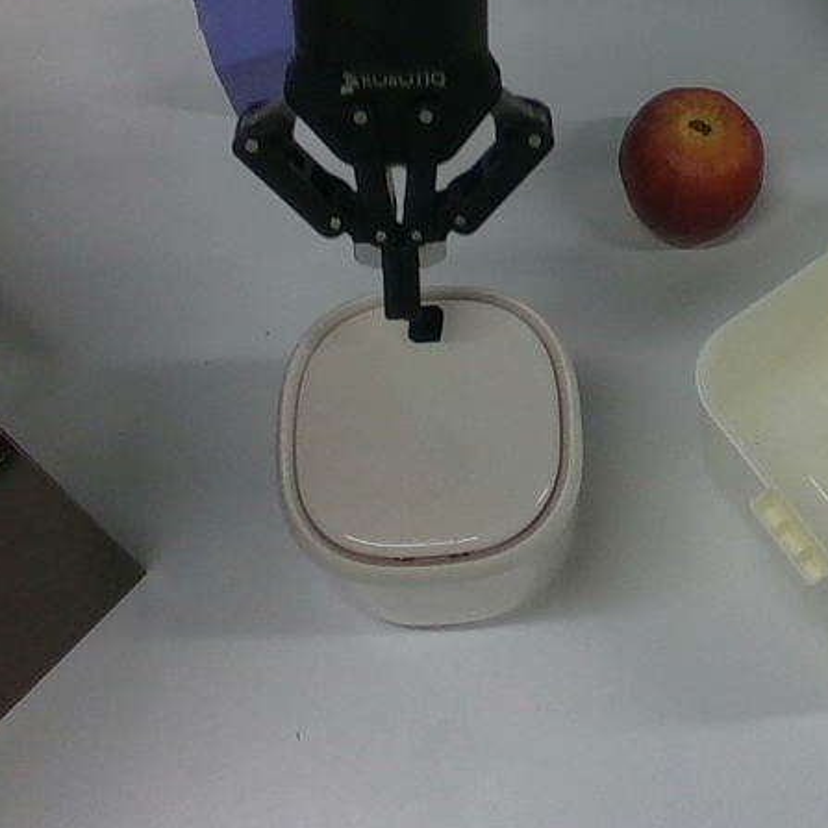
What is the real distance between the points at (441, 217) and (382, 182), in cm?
3.4
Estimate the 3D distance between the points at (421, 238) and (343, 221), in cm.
3.2
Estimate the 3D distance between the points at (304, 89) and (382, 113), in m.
0.031
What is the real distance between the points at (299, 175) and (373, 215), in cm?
3.5
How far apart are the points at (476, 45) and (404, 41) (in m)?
0.034
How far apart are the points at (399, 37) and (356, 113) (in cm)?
4.7
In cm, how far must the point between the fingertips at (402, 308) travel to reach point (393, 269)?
3.0
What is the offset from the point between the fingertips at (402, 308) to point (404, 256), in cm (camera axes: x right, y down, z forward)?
0.4, -2.3, -2.6
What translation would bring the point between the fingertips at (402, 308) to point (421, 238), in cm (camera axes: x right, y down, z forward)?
1.2, -3.1, -3.2
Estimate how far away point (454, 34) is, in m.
0.615
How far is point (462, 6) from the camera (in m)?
0.614
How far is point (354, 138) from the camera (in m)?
0.643
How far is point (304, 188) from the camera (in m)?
0.661
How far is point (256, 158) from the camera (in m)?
0.651
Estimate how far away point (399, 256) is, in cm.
69.5
